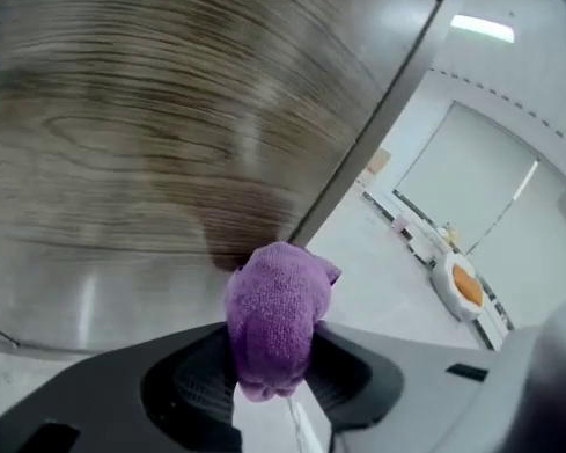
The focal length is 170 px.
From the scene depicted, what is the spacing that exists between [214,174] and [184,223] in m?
0.031

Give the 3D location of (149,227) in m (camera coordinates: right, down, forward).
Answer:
(-0.067, 0.000, 0.074)

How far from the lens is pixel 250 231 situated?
0.109 meters

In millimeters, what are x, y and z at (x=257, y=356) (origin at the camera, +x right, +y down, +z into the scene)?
(-11, 59, 67)

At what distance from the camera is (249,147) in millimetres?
74

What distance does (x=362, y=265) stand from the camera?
122.0cm

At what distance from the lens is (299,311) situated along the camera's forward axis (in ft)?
0.243

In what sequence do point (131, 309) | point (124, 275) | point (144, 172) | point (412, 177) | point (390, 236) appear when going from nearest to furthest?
point (144, 172) < point (124, 275) < point (131, 309) < point (390, 236) < point (412, 177)

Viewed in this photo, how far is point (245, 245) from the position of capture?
0.381 feet

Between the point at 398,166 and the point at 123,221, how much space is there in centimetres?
397.2

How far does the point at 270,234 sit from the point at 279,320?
61mm

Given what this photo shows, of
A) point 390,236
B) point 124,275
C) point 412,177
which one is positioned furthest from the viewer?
point 412,177

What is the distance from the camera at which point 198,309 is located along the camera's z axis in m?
0.148

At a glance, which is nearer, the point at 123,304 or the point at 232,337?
the point at 232,337

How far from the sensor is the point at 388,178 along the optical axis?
3.258 metres

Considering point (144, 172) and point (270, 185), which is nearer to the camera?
point (144, 172)

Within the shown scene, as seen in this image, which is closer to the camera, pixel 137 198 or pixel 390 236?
pixel 137 198

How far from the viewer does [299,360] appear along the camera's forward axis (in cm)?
6.7

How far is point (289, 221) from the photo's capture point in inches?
4.73

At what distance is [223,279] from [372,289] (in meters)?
1.165

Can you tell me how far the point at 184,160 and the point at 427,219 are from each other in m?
3.780

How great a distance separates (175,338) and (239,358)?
0.033m

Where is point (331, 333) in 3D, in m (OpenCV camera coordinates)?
(0.023, 0.048, 0.072)
